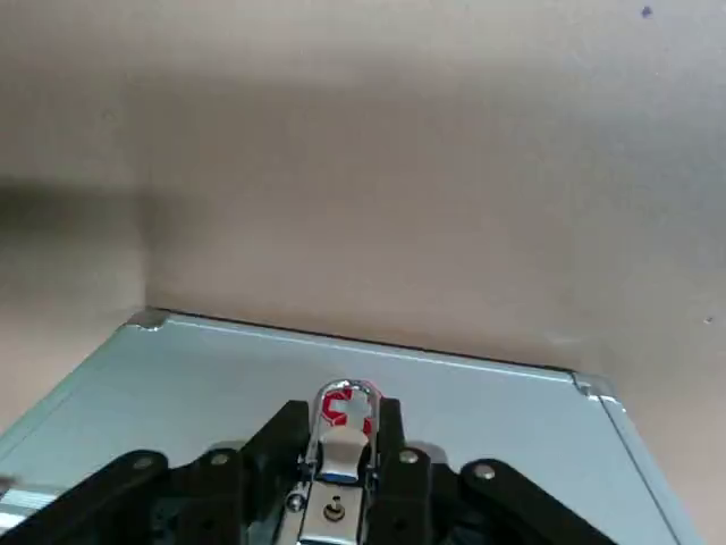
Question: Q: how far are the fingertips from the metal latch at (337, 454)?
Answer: 0.016m

